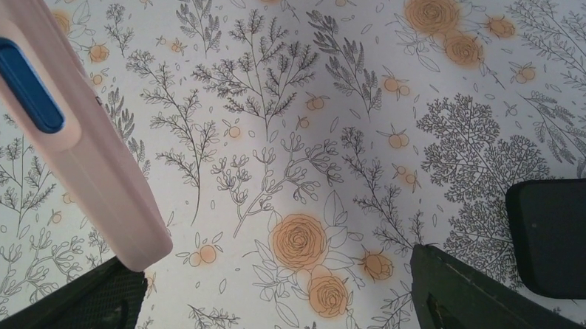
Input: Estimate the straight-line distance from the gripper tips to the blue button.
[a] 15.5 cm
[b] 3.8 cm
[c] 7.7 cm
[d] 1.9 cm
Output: c
